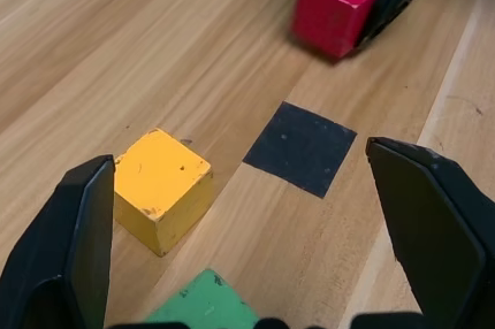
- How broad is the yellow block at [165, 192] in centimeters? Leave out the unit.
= 5.0
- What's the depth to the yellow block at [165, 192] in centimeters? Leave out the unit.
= 20.6
